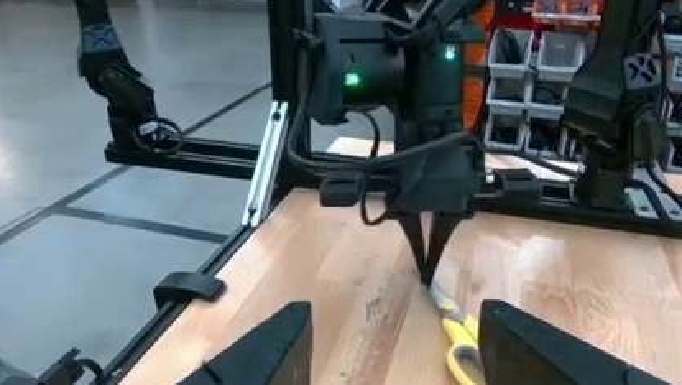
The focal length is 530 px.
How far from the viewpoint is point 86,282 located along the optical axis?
1.879m

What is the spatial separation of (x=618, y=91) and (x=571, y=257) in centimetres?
16.5

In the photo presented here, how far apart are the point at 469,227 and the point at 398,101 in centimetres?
22.1

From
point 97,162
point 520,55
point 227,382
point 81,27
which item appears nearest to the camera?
point 227,382

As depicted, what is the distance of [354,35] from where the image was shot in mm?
381

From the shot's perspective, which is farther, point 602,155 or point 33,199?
point 33,199

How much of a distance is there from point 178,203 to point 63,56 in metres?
3.403

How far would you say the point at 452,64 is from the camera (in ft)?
1.317

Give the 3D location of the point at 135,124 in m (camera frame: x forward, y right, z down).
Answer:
(0.717, -0.275, -0.090)

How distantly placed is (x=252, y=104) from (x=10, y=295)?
2.178m

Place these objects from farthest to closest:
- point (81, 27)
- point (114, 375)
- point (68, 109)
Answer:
1. point (68, 109)
2. point (81, 27)
3. point (114, 375)

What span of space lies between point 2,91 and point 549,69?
3.944m

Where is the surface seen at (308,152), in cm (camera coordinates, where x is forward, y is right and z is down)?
(66.1, -4.1, -4.9)

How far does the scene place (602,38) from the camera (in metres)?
0.519

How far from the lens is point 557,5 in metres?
2.128

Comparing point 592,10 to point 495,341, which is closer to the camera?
point 495,341

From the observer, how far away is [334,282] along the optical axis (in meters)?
0.488

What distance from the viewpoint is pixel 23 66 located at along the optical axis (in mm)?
4699

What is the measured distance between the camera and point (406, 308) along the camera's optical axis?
0.453 meters

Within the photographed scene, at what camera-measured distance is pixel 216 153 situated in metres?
0.732

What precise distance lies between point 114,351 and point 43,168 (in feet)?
9.140

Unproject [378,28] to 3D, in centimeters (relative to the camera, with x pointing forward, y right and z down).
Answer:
(38.8, 2.7, -11.6)
